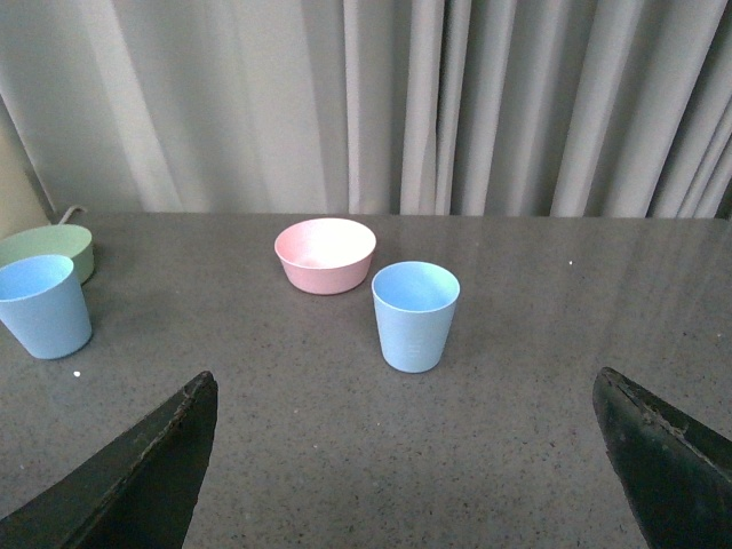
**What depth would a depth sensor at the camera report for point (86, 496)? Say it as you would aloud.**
six centimetres

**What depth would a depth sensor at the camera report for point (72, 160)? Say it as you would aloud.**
seventy centimetres

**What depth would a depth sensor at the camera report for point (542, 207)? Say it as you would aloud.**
seventy-three centimetres

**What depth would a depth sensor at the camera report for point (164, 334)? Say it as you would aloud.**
forty-seven centimetres

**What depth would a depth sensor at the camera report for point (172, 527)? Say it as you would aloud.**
eight centimetres

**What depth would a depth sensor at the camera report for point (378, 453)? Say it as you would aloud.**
thirty-five centimetres

